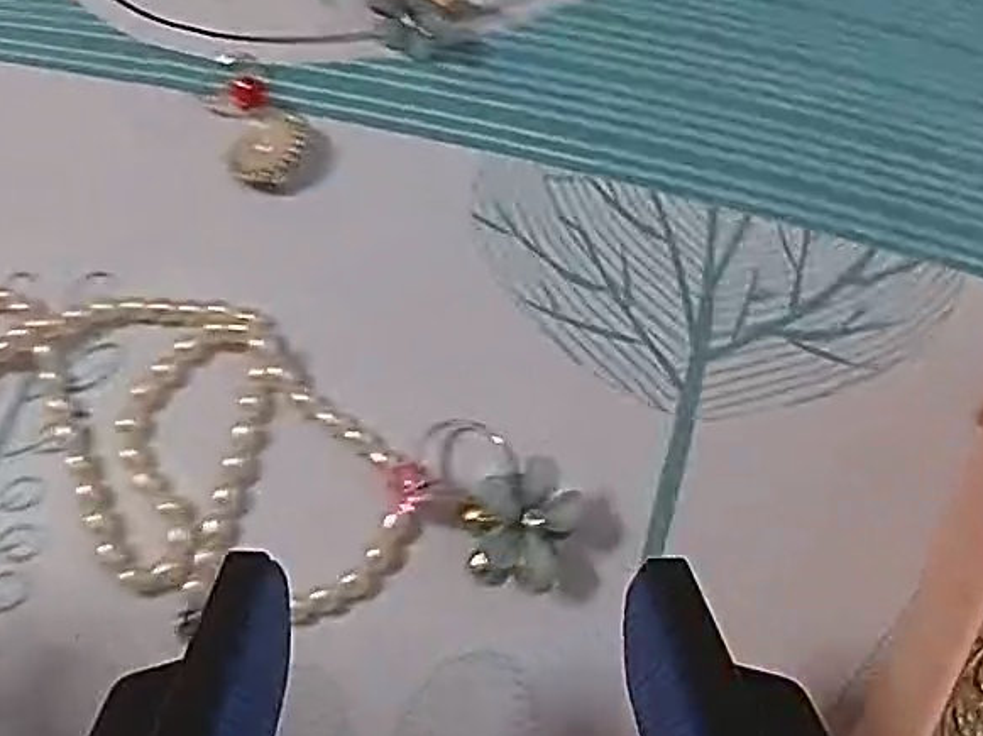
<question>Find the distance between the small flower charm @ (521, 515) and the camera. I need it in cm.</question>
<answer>About 18.2 cm from the camera.</answer>
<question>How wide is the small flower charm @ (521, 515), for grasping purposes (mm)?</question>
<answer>That'd be about 19 mm.</answer>
